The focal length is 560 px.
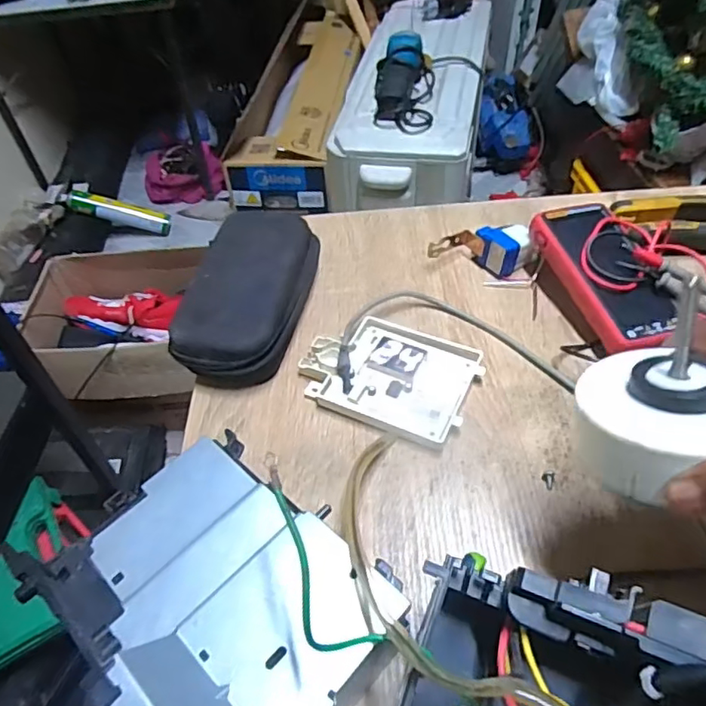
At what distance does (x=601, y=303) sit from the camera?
18.15 inches

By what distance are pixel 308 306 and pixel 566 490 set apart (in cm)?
26.7

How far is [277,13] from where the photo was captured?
2.014 meters

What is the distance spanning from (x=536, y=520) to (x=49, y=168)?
1.958m

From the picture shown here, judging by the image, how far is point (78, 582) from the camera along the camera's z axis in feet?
1.057

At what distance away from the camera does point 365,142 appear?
1.076 meters

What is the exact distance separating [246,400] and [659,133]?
3.279 feet

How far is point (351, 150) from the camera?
1075 millimetres

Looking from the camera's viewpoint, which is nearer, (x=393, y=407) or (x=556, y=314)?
(x=393, y=407)

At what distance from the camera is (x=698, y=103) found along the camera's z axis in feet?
3.315

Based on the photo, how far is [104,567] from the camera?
0.335 metres

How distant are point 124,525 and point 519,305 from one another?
366 millimetres

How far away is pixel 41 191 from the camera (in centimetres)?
180.0

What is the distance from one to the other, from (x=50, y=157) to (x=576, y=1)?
1647mm

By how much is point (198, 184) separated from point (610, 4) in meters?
1.251

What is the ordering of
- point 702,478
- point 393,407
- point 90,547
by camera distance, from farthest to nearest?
point 393,407
point 90,547
point 702,478

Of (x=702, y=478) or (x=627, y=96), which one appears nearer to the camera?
(x=702, y=478)

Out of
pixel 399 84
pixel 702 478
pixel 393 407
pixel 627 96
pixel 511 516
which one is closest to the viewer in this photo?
pixel 702 478

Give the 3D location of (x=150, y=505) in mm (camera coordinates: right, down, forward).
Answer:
(-135, 101, 365)

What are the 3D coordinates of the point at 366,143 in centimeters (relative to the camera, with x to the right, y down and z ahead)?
(2.2, -39.7, 107.6)

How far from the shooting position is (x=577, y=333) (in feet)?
1.599

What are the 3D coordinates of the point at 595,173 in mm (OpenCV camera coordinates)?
(571, -427, 1375)

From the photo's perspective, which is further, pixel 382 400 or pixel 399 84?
pixel 399 84
